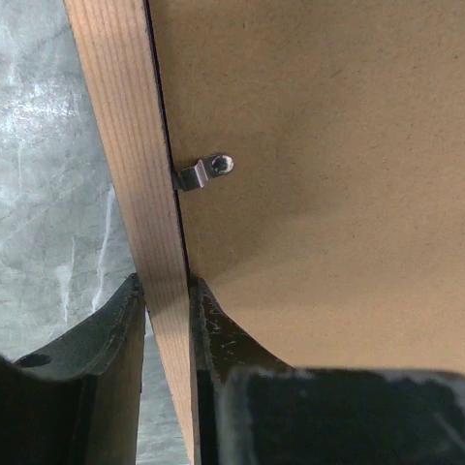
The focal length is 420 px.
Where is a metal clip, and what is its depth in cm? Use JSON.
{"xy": [215, 165], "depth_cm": 12.1}
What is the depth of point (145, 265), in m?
0.135
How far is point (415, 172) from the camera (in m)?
0.126
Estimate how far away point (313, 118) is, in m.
0.113
